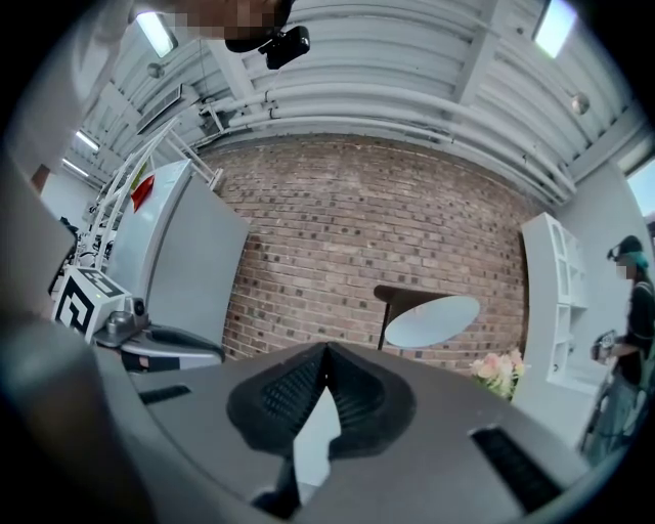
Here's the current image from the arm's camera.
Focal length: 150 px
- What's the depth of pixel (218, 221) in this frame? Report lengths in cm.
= 64.6
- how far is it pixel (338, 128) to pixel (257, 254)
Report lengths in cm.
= 134.3
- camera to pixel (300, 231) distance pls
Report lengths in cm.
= 94.6
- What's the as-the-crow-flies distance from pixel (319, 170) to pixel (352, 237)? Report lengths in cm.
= 60.2
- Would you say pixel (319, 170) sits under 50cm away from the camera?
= No.
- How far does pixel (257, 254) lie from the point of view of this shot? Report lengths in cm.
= 93.8
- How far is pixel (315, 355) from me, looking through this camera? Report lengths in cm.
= 9.7
